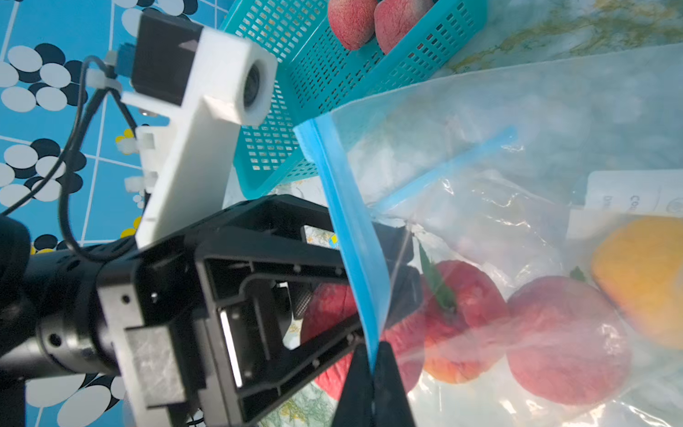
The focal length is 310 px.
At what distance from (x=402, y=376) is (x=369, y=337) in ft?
0.21

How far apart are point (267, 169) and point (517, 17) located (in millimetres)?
322

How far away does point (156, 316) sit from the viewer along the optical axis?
0.11 meters

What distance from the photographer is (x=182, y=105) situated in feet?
0.41

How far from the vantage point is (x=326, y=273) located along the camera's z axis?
123 mm

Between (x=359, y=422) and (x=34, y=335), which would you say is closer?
(x=359, y=422)

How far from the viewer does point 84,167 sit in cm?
56.3

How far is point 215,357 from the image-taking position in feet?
0.38

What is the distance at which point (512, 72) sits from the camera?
272mm

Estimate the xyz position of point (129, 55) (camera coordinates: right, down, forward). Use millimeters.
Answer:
(-93, -65, 136)

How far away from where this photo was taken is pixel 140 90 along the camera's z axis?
0.12 metres

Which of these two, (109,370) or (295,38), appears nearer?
(109,370)

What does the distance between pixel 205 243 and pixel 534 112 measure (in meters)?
0.28

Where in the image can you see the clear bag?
[568, 118]

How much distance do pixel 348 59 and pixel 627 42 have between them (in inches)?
11.64

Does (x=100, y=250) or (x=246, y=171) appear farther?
(x=246, y=171)

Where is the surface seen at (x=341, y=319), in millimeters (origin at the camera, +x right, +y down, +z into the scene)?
(1, 41, 132)

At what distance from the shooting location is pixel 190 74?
0.12 metres
